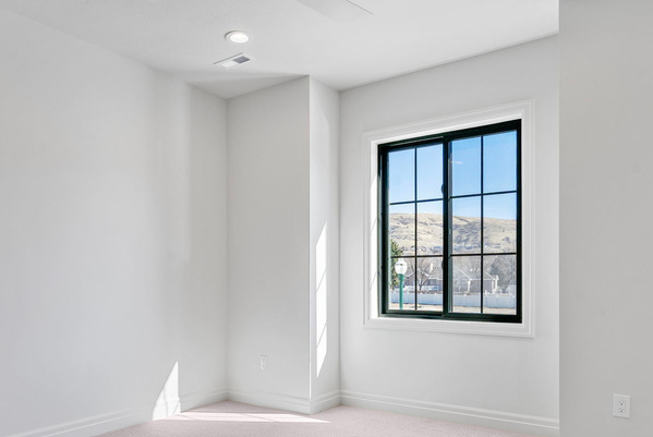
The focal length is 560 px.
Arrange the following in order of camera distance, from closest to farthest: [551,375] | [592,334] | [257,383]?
[592,334] < [551,375] < [257,383]

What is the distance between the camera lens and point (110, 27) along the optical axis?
3529 mm

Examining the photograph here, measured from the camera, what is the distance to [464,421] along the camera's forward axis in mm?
3929

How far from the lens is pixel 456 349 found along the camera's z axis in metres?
4.05

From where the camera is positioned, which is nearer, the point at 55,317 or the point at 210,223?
the point at 55,317

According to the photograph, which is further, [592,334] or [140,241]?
[140,241]

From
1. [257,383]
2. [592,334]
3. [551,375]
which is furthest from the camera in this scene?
[257,383]

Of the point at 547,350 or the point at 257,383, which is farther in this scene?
the point at 257,383

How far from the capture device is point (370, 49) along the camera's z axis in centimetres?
399

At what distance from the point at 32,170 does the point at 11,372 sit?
3.97 ft

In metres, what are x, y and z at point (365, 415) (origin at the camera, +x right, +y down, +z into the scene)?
(0.29, 1.50, 4.13)

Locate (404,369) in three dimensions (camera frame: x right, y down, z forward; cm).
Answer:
(60, 117, 424)

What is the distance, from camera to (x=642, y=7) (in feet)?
10.3

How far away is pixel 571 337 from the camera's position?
312 centimetres

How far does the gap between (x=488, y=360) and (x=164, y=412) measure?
2.41 metres

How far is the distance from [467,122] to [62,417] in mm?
3403

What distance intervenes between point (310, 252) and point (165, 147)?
4.49 feet

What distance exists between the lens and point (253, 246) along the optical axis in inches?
182

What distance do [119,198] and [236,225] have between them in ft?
3.74

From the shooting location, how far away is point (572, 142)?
3.22 metres

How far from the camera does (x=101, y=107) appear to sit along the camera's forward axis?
3804mm

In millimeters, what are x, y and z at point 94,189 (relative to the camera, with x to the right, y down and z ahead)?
(-1560, -192, 3690)

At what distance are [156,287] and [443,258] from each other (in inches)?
85.2
